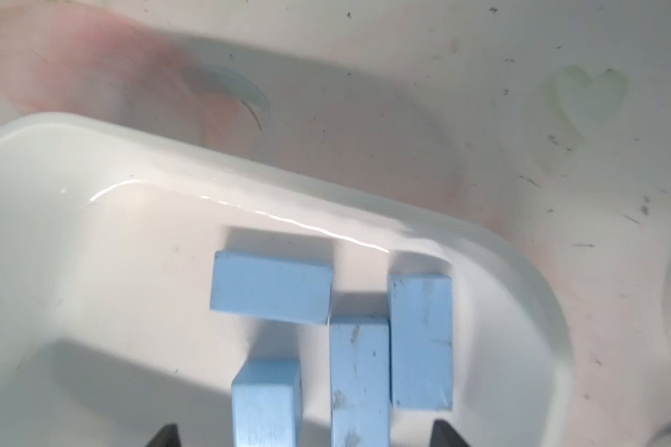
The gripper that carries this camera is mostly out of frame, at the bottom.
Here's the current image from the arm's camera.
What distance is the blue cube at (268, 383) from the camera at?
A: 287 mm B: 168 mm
B
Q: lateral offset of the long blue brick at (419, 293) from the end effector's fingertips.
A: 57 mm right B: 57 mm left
A
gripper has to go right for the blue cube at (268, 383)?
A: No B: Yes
A
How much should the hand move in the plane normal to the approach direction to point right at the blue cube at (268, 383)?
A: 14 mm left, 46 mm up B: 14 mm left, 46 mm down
B
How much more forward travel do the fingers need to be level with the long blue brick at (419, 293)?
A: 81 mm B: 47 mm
A
